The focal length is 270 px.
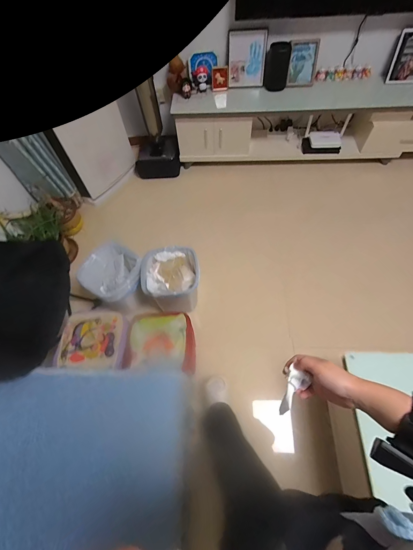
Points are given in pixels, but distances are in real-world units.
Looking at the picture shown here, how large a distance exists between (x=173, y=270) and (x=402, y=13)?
146.4 centimetres

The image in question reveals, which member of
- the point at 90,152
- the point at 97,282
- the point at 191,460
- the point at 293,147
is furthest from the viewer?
the point at 293,147

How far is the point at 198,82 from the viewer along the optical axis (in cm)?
148.7

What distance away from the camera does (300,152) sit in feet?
5.594

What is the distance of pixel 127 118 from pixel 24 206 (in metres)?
0.782

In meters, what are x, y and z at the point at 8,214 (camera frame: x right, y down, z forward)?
(-1.045, -0.317, 1.407)

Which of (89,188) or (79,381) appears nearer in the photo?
(79,381)

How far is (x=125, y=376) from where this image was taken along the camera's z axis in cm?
90.9

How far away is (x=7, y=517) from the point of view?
690mm

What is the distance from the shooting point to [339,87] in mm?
1470

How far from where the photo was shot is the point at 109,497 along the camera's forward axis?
704 millimetres

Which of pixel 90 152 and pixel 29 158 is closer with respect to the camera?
pixel 29 158

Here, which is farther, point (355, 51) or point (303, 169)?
point (303, 169)

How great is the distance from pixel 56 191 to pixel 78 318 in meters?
0.842

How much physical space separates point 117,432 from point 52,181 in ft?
4.419

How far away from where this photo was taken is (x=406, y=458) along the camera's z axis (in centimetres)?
34.8

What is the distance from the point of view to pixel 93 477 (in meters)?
0.725

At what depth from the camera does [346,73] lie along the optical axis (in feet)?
4.652

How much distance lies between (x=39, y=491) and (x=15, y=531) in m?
0.086

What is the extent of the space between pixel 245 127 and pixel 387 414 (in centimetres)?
159.8

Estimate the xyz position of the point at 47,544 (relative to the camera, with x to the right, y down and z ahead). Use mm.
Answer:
(-392, 665, 660)

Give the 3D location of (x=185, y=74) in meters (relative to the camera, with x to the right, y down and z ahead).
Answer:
(-0.114, -1.101, 1.465)

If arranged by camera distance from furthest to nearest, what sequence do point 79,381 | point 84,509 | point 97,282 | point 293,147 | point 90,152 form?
point 293,147
point 90,152
point 97,282
point 79,381
point 84,509
